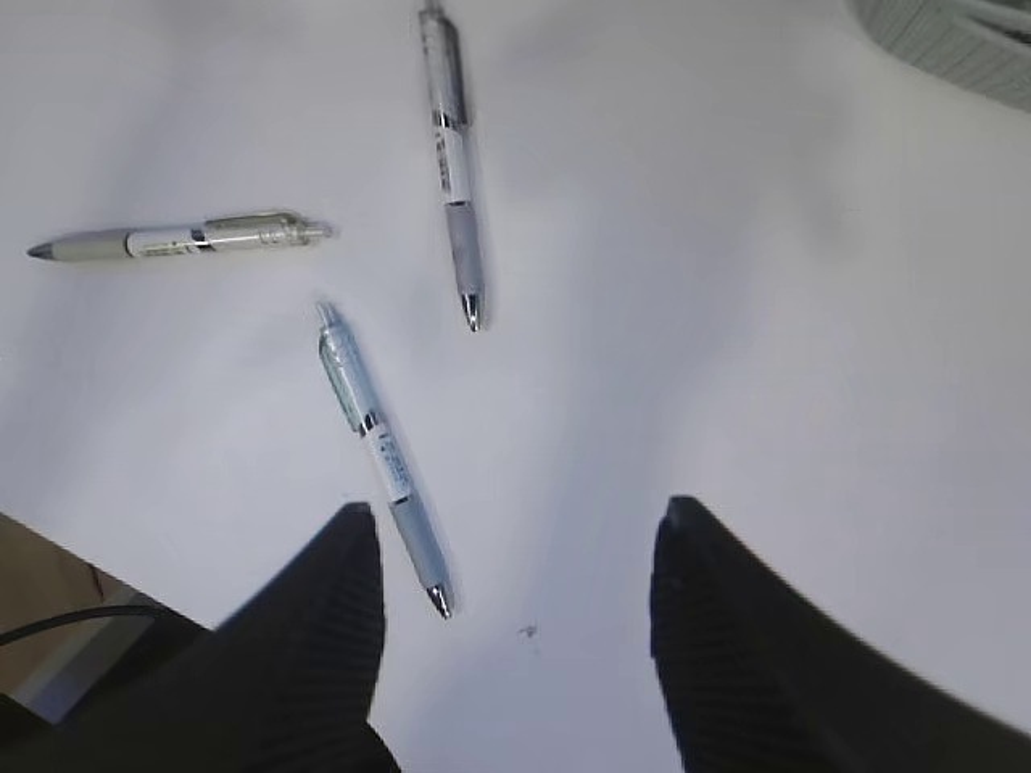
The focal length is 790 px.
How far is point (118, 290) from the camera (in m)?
0.38
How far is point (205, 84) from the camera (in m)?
0.37
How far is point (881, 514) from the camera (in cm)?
31.8
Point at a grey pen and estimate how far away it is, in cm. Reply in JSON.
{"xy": [339, 350], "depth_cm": 35.0}
